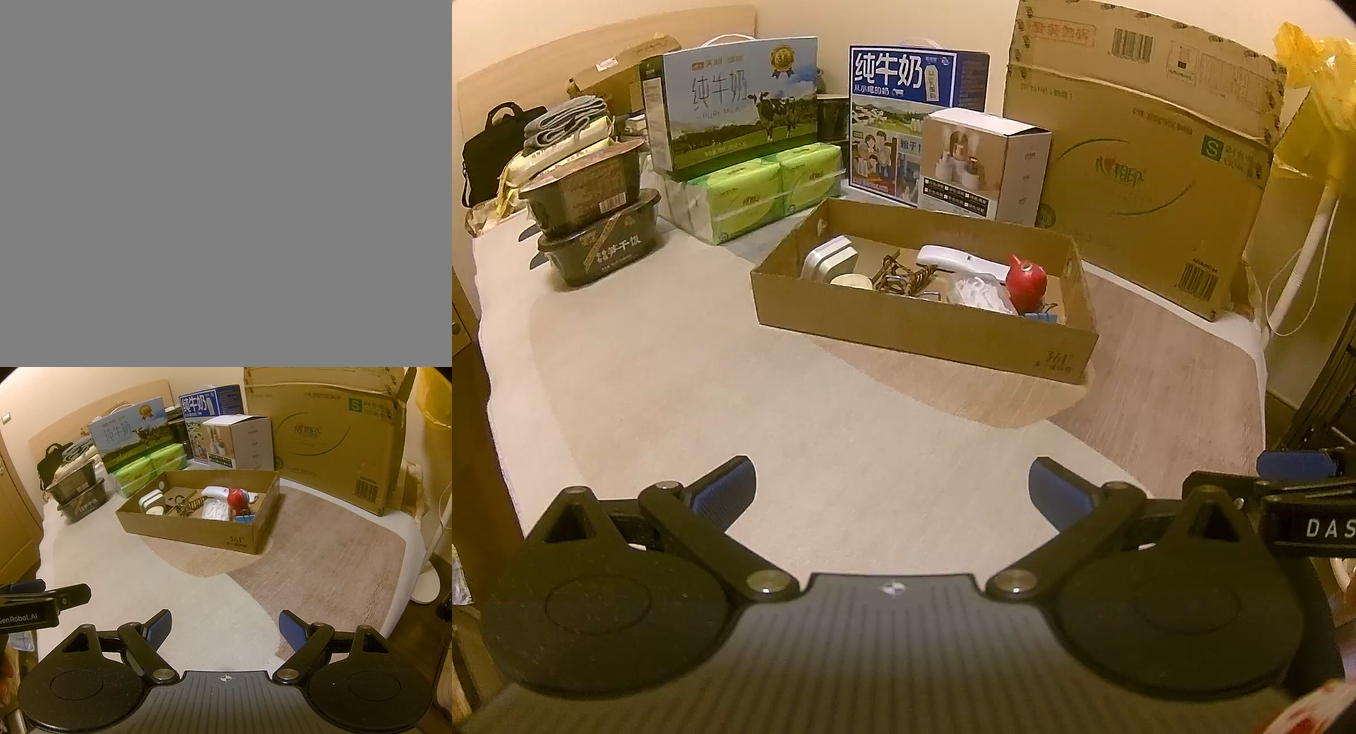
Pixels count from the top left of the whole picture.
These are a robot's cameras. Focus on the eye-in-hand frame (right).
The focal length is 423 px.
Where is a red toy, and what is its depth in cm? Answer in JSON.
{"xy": [1026, 281], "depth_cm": 41.5}
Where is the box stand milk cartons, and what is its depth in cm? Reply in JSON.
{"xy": [734, 110], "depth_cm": 51.9}
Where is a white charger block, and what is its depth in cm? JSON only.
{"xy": [834, 261], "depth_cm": 42.5}
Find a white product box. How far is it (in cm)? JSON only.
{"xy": [986, 164], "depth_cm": 46.8}
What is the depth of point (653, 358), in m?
0.382
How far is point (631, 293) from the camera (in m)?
0.468
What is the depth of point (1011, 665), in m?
0.041
